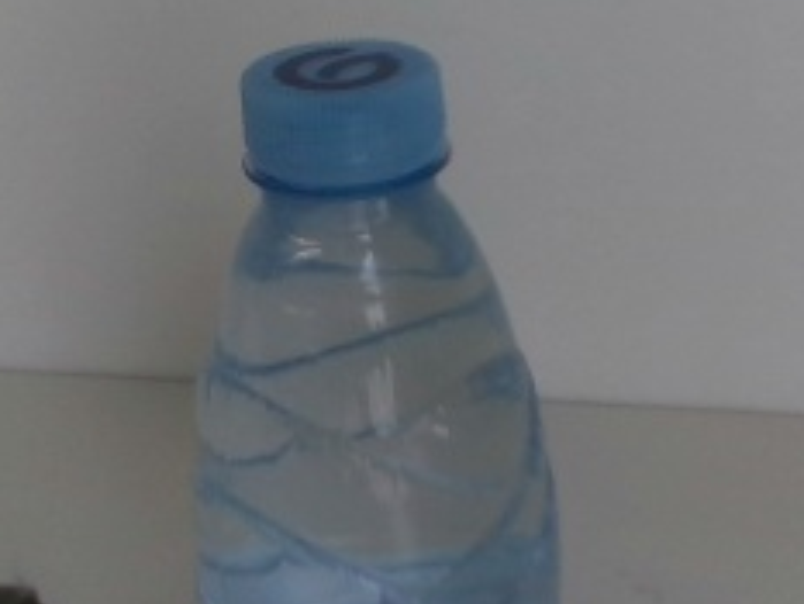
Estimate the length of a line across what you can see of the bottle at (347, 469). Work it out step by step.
Actual span ~ 6.2 cm
Edge pixels: (198, 469), (550, 469)
Apparent span = 550 - 198 = 352 px
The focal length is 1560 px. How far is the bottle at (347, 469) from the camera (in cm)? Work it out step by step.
Distance = focal length * actual span / apparent span = 1560 * 6.2 / 352 = 27.5 cm
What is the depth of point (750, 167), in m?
0.421
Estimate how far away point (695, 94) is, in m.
0.415
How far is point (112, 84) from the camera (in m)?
0.444
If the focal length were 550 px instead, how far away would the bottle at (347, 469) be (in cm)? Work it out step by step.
Distance = focal length * actual span / apparent span = 550 * 6.2 / 352 = 9.7 cm
